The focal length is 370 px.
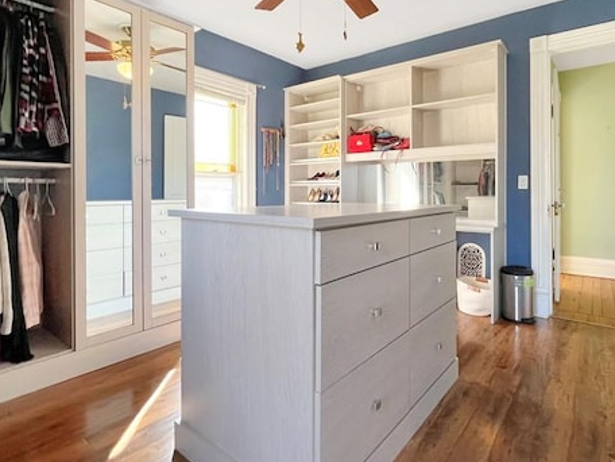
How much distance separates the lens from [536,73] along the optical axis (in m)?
2.76

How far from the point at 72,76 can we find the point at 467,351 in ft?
9.27

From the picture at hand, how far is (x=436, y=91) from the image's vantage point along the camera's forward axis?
133 inches

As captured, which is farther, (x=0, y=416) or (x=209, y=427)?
(x=0, y=416)

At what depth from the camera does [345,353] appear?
115 cm

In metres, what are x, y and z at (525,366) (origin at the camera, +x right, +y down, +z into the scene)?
(1.25, 0.76, 2.10)

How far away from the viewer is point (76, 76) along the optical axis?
2.07 m

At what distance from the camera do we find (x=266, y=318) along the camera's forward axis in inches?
45.6

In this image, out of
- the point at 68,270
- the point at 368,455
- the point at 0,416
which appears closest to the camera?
the point at 368,455

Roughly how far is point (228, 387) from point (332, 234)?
65 centimetres

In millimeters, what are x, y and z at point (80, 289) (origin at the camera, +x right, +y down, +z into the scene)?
(-1249, 311, 2168)

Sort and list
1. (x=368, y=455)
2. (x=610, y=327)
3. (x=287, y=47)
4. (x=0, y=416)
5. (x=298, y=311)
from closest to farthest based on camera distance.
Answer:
(x=298, y=311), (x=368, y=455), (x=0, y=416), (x=610, y=327), (x=287, y=47)

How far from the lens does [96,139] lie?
222 cm

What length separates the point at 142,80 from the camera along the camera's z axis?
7.71 feet

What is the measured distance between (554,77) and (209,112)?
324cm

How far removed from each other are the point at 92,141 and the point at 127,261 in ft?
2.45

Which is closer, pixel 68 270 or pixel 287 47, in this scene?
pixel 68 270

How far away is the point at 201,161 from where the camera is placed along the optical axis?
3.67 meters

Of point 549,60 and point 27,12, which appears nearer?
point 27,12

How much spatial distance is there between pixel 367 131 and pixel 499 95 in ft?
4.27

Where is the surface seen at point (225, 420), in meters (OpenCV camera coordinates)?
(-0.27, 0.63, 1.32)

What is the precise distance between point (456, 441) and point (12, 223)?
2381 mm

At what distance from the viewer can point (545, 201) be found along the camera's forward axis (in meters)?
2.80
